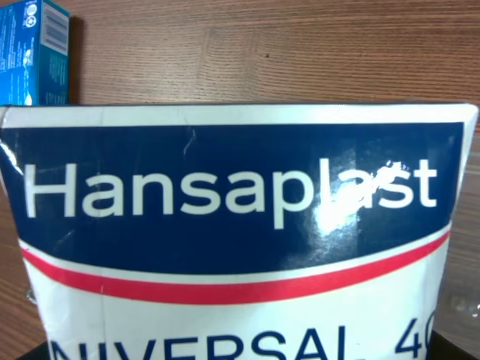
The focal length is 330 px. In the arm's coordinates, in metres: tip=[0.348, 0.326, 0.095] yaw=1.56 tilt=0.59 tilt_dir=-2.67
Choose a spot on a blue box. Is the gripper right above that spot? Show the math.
Blue box: at (17, 33)
Spot straight below the gripper: (255, 298)
Gap right in the picture ≈ -0.215 m
Gap up in the picture ≈ 0.157 m
Picture right, in the arm's axes = (cos(yaw), sin(yaw)) = (cos(1.56), sin(1.56)) = (0.011, 1.000)
Picture up, in the arm's axes = (-sin(yaw), cos(yaw)) = (-1.000, 0.011)
Move = gap right · picture right + gap up · picture up = -0.215 · (0.011, 1.000) + 0.157 · (-1.000, 0.011) = (-0.159, -0.213) m
Goal = tip + move = (0.348, 0.326) + (-0.159, -0.213) = (0.189, 0.113) m
Distance to move = √((-0.159)² + (-0.213)²) = 0.266 m
Lined up (within 0.02 m)? 0.266 ≥ 0.02, so no
